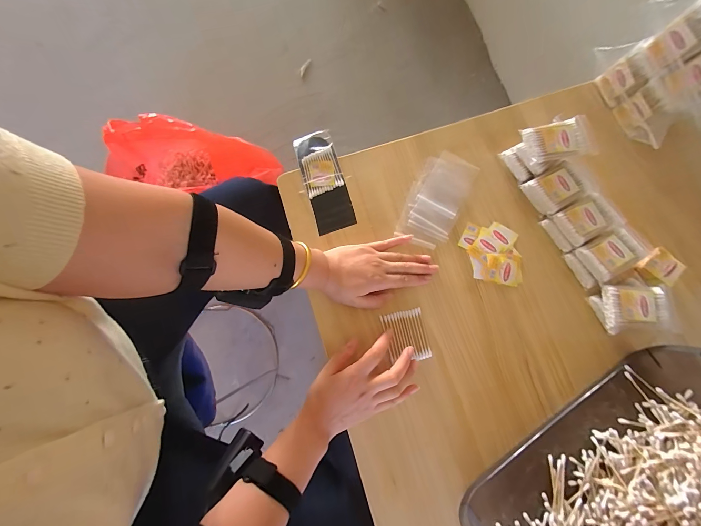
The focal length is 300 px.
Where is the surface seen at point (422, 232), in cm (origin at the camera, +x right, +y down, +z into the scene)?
(11.3, -4.8, 47.7)

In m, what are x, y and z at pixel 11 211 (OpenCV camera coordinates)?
(-0.167, -0.025, 0.149)

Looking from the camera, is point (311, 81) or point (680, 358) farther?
point (311, 81)

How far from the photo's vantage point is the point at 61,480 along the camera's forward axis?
0.521 feet

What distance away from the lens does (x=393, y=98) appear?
3.617ft

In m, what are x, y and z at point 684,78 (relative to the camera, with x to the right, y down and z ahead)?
(0.452, -0.250, 0.409)

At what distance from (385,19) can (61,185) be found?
1.236m

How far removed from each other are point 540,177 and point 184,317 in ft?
1.942

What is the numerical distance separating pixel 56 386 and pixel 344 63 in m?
1.203

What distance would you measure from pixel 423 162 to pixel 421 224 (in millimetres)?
110

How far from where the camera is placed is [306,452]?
0.365 m

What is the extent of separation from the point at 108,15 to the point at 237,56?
1.970ft

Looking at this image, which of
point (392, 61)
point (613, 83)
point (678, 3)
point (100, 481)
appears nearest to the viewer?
point (100, 481)

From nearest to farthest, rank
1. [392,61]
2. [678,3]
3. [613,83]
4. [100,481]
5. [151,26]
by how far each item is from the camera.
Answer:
[100,481] → [678,3] → [613,83] → [392,61] → [151,26]

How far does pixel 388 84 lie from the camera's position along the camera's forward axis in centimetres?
108.9

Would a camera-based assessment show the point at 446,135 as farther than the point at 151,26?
No

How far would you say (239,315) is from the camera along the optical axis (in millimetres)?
950

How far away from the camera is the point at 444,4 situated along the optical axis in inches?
41.11

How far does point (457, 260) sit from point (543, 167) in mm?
193

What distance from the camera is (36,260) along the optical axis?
164mm

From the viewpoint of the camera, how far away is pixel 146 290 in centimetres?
24.2

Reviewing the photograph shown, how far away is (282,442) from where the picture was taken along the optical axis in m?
0.365
